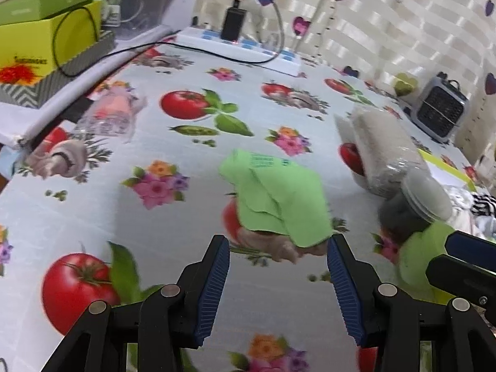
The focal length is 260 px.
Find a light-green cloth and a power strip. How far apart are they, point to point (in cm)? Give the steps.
Light-green cloth: pixel (267, 182), depth ≈ 24.7 cm
Power strip: pixel (248, 50), depth ≈ 44.8 cm
Gap in the image plane ≈ 24.8 cm
Depth gap = 44.8 − 24.7 = 20.1 cm
Total distance = √(gap in the image plane² + depth gap²) = √(24.8² + 20.1²) = 31.9 cm
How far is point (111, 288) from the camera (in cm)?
13.8
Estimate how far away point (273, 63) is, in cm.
46.6
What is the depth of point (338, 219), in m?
0.253
